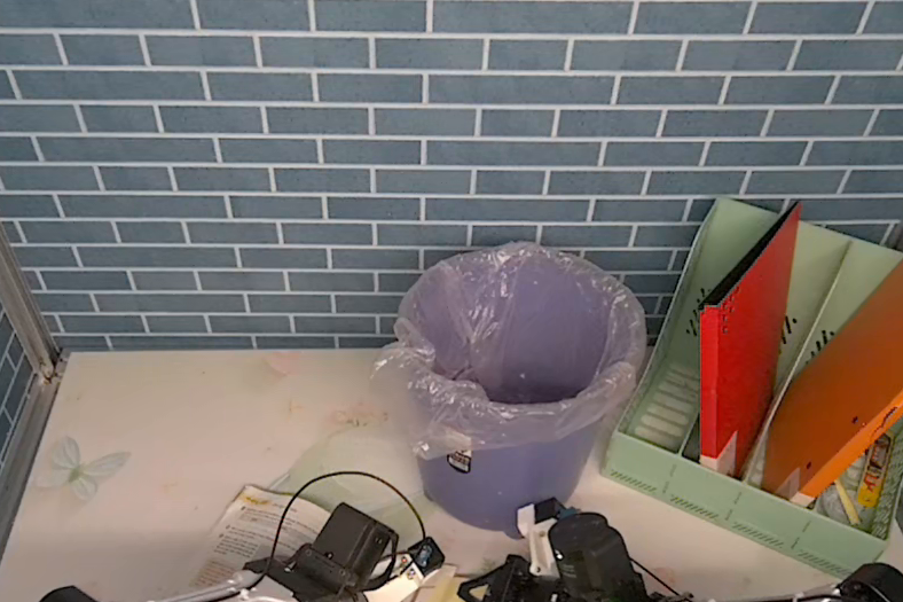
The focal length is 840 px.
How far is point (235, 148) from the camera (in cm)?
101.4
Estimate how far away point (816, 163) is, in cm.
103.7
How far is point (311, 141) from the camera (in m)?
1.01
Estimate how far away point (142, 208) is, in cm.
108.2
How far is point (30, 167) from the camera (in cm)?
103.4
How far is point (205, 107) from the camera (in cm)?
97.3
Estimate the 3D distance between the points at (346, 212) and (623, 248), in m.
0.37
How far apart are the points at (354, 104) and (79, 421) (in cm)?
56.8
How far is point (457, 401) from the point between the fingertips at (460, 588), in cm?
23.7
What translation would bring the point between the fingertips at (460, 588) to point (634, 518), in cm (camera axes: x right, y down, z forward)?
22.5, -6.4, 12.6
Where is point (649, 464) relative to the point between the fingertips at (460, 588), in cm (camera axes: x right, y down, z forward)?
23.5, -13.3, 9.4
